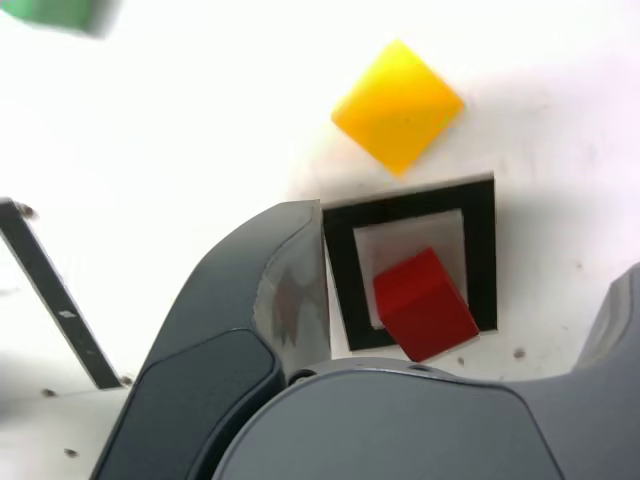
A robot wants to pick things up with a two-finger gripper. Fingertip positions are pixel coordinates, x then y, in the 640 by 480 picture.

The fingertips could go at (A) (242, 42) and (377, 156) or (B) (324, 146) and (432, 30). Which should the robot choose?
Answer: B

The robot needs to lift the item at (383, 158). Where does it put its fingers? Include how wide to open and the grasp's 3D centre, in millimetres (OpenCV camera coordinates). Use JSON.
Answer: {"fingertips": [[336, 58], [433, 145]], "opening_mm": 62, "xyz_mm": [33, -65, 184]}

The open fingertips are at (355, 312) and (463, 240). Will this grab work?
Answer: Yes

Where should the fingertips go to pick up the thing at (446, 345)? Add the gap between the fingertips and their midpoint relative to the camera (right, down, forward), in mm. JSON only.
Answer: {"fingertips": [[373, 320], [470, 269]], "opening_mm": 65, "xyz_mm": [61, 33, 232]}

